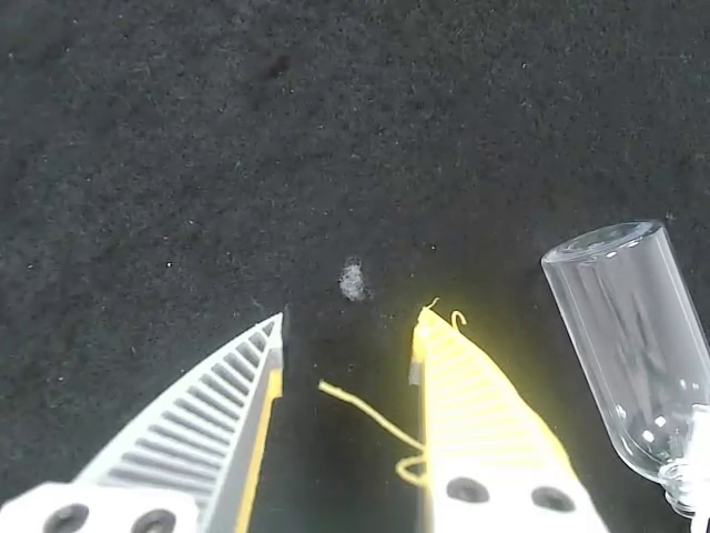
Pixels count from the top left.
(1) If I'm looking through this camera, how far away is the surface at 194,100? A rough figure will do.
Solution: 17 cm
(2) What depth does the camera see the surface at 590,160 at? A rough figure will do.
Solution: 21 cm
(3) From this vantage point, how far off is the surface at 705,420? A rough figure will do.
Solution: 18 cm
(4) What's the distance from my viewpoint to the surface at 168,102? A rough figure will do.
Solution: 16 cm
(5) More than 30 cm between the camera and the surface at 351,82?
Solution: No
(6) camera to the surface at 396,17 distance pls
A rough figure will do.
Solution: 19 cm
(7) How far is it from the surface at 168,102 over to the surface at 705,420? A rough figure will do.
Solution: 22 cm
